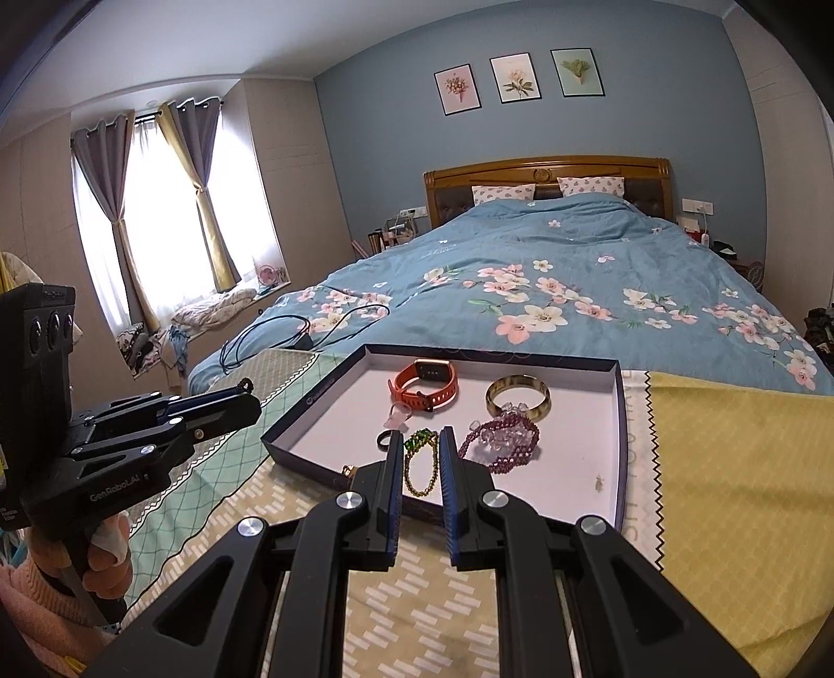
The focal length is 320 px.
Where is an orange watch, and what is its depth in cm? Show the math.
Pixel: (430, 370)
Edge pixels: (396, 401), (454, 368)
Size in the image = sqrt((454 - 396)^2 + (401 - 368)^2) = 67 px
Actual size ≈ 6.9 cm
Depth = focal length * actual size / size in the image = 320 * 6.9 / 67 = 33.0 cm
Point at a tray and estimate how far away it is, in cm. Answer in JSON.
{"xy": [574, 476], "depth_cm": 20.6}
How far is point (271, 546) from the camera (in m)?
0.061
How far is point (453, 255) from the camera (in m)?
1.025
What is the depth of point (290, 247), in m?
2.333
